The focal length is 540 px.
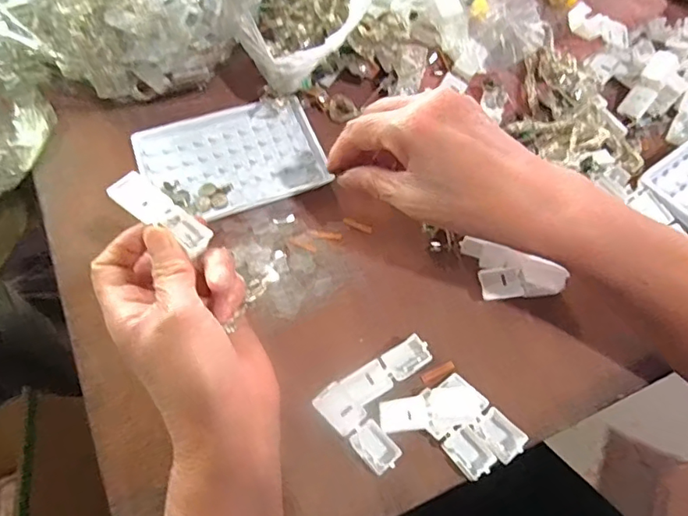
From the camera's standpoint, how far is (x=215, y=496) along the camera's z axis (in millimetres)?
233

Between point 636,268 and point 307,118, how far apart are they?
10.14 inches

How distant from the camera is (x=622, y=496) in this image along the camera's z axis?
3.374 feet

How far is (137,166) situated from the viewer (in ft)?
1.317

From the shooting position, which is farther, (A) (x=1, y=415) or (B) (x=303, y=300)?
(A) (x=1, y=415)

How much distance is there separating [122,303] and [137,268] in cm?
3.1

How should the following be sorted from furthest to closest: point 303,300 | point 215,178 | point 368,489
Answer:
1. point 215,178
2. point 303,300
3. point 368,489

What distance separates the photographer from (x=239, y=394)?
25.2cm

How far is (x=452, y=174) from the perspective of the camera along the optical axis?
0.898ft

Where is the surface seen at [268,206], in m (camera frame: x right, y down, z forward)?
(-0.054, -0.037, 0.388)

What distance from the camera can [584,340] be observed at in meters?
0.354

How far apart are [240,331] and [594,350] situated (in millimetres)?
225

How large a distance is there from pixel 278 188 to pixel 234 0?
0.154 m

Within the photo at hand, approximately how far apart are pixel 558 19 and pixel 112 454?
448mm

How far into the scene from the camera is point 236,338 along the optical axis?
0.933 feet

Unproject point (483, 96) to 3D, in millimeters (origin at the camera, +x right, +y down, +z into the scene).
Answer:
(106, -124, 414)

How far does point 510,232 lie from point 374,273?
0.366 ft

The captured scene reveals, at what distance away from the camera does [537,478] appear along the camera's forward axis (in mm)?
542

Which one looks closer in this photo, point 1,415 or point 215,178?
point 215,178

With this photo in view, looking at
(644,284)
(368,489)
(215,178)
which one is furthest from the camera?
(215,178)

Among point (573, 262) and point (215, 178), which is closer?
point (573, 262)

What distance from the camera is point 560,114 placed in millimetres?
403

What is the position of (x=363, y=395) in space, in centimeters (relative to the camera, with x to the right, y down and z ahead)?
(1.2, 8.1, 31.9)
